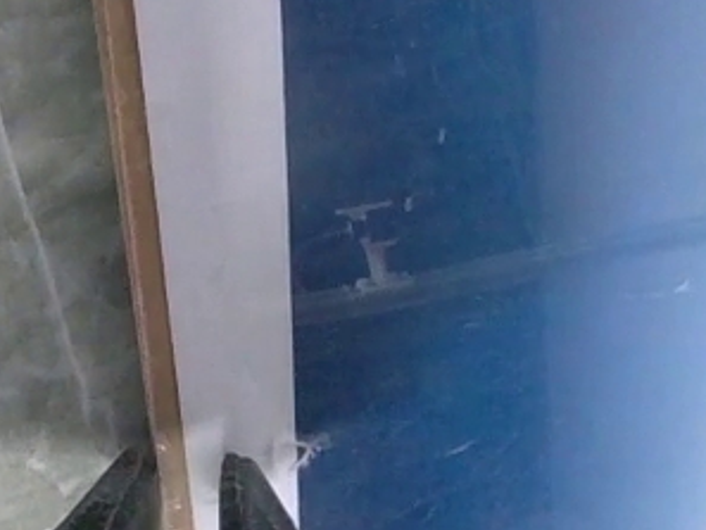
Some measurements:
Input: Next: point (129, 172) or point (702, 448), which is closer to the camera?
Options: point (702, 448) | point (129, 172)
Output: point (129, 172)
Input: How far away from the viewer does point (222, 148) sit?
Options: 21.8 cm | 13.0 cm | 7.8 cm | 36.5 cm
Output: 13.0 cm
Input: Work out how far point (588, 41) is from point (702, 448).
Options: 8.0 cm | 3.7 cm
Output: 8.0 cm
